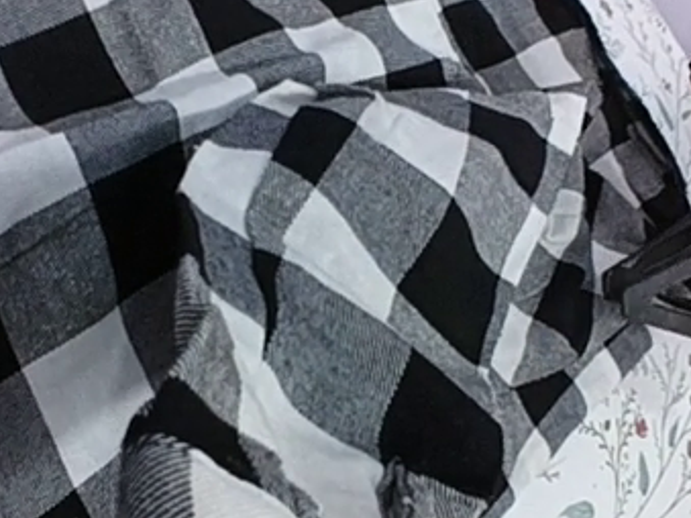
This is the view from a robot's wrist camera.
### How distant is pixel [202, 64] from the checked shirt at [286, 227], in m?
They're about 0.091m apart.

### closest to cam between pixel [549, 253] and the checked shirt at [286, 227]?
The checked shirt at [286, 227] is nearer.

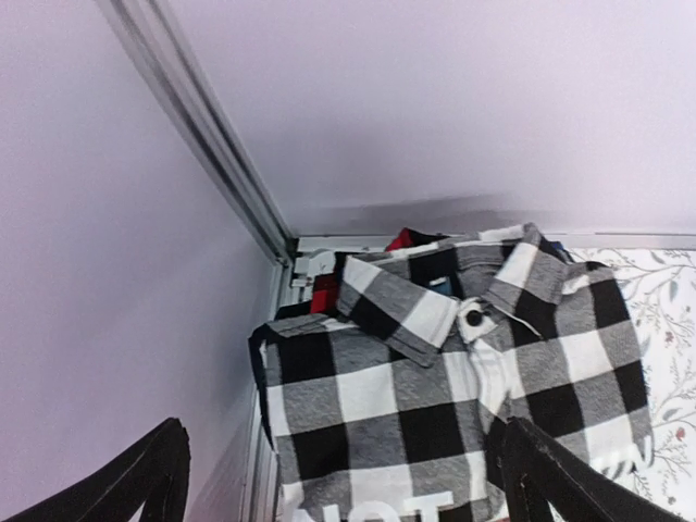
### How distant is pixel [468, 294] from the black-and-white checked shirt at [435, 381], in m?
They're about 0.069m apart.

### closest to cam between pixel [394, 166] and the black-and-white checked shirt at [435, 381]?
The black-and-white checked shirt at [435, 381] is nearer.

